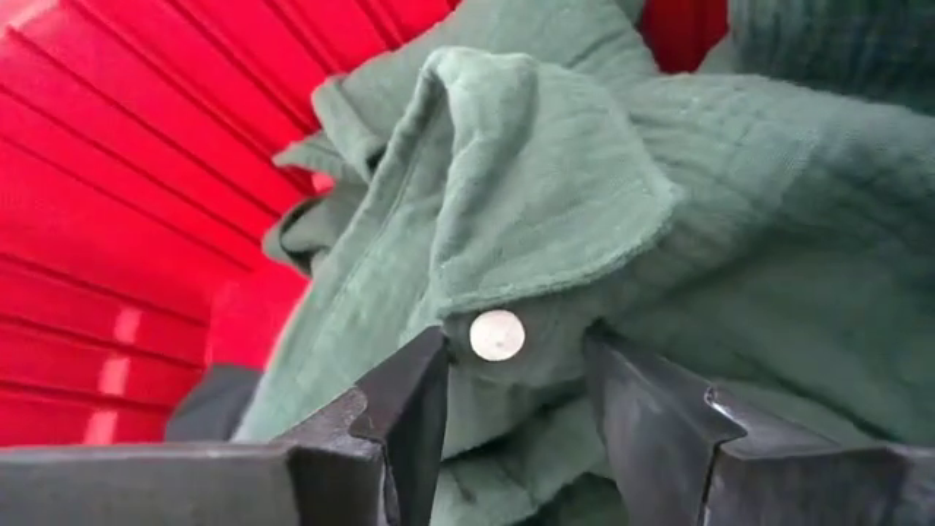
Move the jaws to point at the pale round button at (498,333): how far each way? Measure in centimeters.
0.5 centimetres to the left and 1.1 centimetres up in the gripper's own frame.

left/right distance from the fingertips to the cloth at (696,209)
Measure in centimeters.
My estimate is 3.0 centimetres to the right.

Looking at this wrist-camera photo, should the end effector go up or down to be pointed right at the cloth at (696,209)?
Up in the wrist-cam view.

